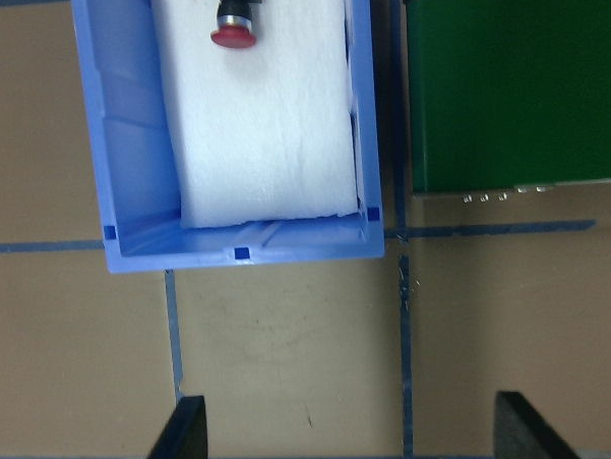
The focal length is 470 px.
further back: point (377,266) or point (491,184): point (377,266)
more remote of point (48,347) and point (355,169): point (48,347)
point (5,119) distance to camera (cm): 46.5
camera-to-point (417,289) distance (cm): 45.1
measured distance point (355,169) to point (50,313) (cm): 34.0
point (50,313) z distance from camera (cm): 48.1
